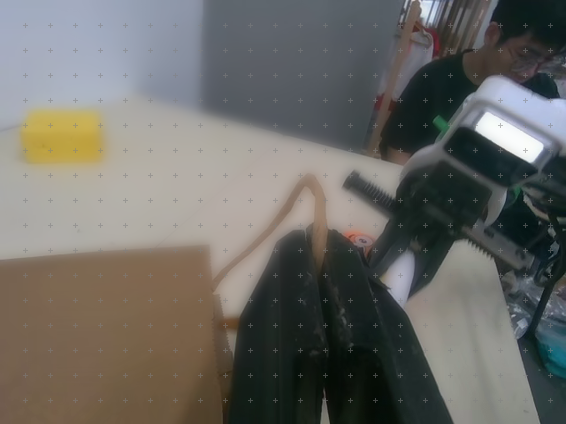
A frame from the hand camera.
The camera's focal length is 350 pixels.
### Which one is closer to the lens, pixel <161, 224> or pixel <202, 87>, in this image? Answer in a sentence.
Of pixel <161, 224> and pixel <202, 87>, the one in front from the camera's view is pixel <161, 224>.

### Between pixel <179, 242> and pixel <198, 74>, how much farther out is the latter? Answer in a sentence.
The additional distance from the camera to pixel <198, 74>, beyond pixel <179, 242>, is 51.6 cm.

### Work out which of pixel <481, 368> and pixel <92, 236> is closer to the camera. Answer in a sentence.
For pixel <481, 368> versus pixel <92, 236>, closer to the camera is pixel <481, 368>.

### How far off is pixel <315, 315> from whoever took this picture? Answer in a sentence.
The estimated depth of pixel <315, 315> from the camera is 6.0 cm.

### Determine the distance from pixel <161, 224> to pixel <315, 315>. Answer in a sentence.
Going straight from pixel <161, 224> to pixel <315, 315> covers 39.0 cm.

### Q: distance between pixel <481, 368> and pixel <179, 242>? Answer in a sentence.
Pixel <481, 368> and pixel <179, 242> sit about 32.9 cm from each other.

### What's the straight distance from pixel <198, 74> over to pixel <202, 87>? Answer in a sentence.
The distance separating pixel <198, 74> and pixel <202, 87> is roughly 3.4 cm.

